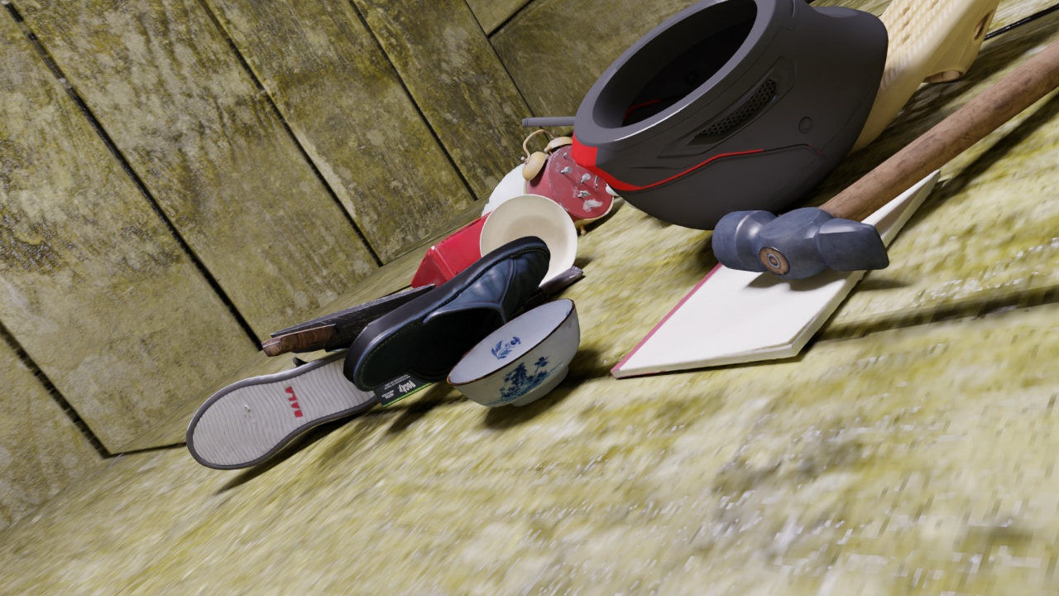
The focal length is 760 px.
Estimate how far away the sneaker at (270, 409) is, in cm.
92.3
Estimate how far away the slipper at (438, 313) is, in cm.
76.4
